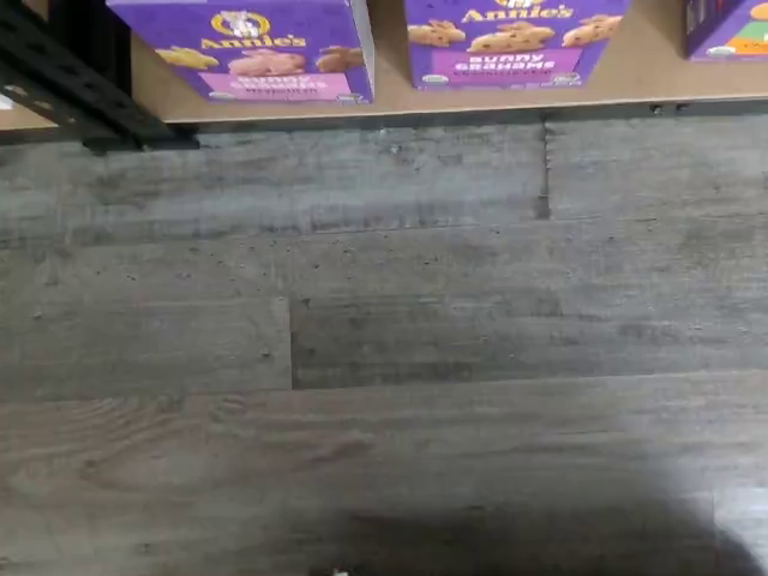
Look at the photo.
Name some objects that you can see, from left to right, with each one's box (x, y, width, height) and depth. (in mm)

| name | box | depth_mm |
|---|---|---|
| black metal shelf | [0, 0, 198, 152] | 481 |
| purple cracker box | [108, 0, 266, 103] | 473 |
| purple cracker box | [406, 0, 225, 90] | 496 |

